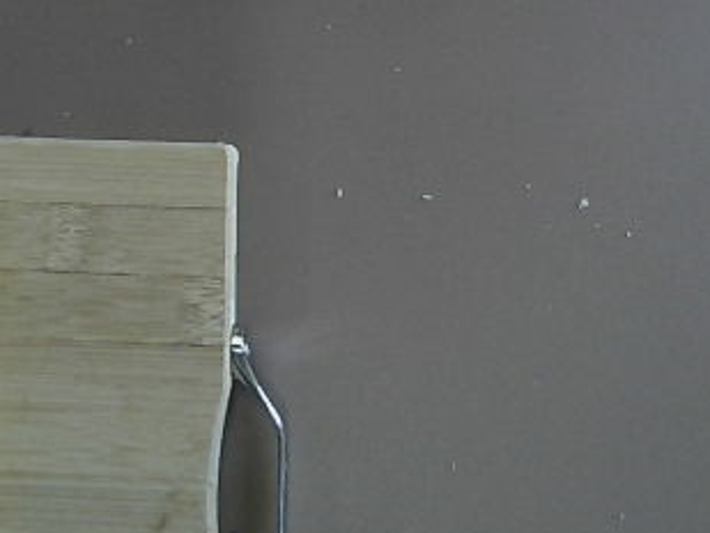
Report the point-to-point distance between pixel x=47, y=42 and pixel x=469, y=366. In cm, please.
approx. 17.8 cm
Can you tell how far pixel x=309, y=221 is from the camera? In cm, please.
approx. 35.5 cm
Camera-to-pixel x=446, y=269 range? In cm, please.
approx. 35.6 cm
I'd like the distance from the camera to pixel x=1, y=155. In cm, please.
approx. 33.8 cm
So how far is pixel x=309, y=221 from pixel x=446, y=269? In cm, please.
approx. 4.9 cm
